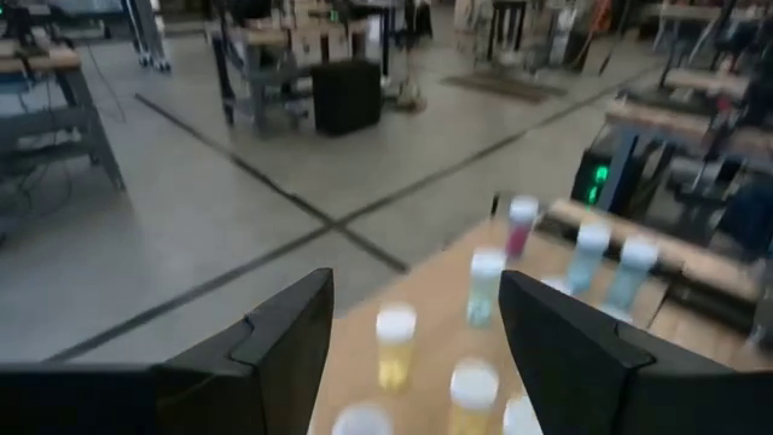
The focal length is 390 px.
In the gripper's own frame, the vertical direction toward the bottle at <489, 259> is down.
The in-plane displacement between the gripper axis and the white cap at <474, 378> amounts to 4 centimetres to the right and 11 centimetres down.
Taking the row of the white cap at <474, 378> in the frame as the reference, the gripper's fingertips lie above it.
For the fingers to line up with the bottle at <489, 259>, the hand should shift 7 centimetres to the right.
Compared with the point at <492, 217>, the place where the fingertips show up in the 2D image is lower.
